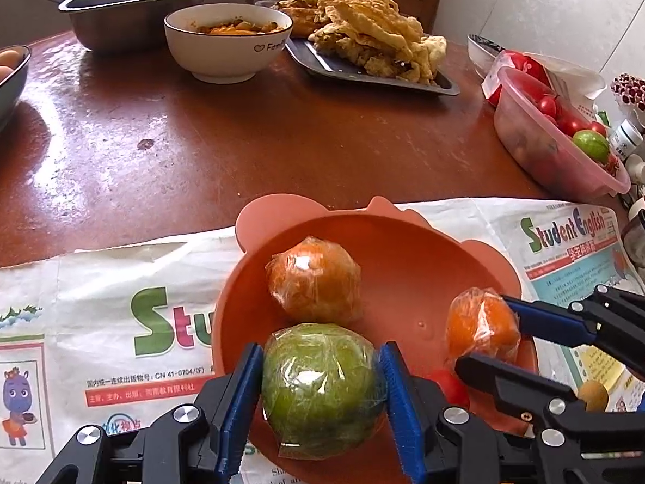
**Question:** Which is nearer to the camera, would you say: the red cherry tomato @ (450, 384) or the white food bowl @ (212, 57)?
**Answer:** red cherry tomato

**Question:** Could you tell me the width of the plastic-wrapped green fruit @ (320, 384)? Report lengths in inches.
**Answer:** 1.5

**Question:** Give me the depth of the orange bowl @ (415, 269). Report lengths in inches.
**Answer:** 7.0

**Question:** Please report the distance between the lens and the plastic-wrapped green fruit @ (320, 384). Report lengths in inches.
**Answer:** 3.8

